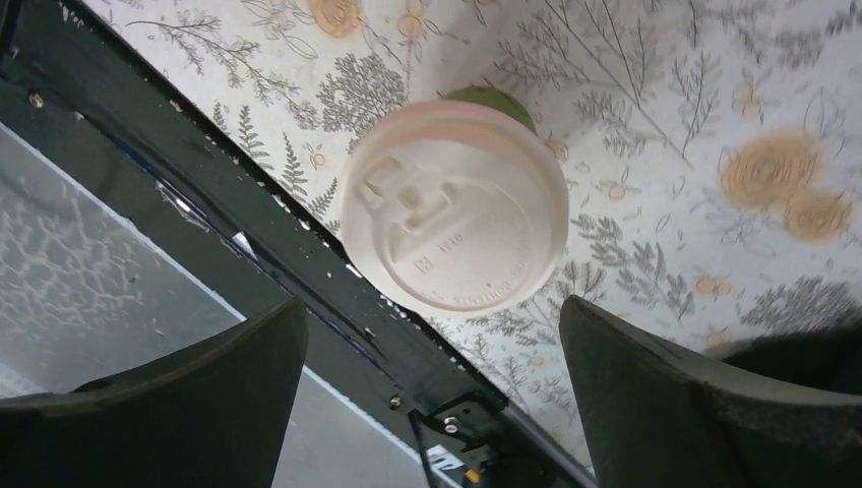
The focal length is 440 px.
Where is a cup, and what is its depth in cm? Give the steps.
Pixel: (453, 195)
Edges: (342, 238), (563, 176)
Span in pixels = sqrt((563 - 342)^2 + (238 - 176)^2) = 230 px
Real span ≈ 8.5 cm
Distance from the camera = focal length * real span / span in pixels = 440 * 8.5 / 230 = 16.3 cm
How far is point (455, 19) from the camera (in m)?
0.231
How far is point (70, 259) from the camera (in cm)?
39.1
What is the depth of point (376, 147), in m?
0.152
